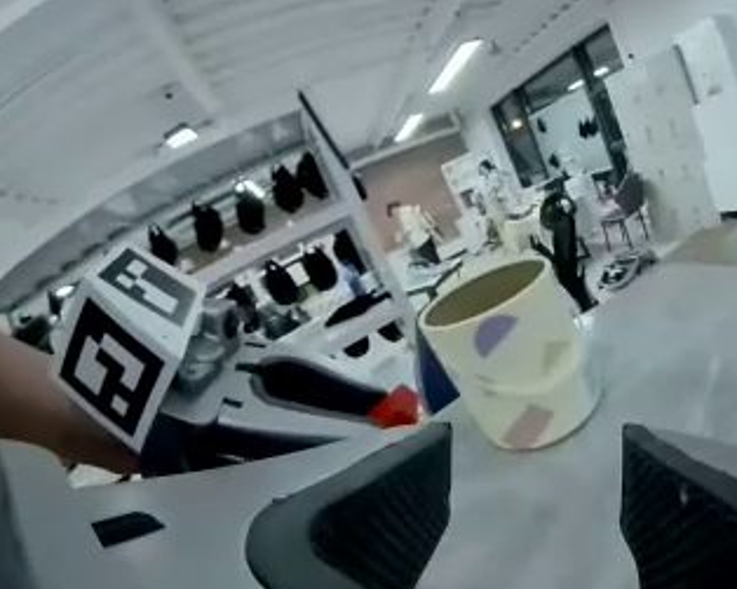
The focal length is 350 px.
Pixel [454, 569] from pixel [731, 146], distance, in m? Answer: 3.234 m
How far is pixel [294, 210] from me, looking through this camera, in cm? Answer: 188.0 cm
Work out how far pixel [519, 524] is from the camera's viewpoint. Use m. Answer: 0.313 m
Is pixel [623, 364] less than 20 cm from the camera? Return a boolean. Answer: false
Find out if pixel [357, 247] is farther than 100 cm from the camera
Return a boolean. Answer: true
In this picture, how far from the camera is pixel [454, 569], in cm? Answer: 31.7 cm
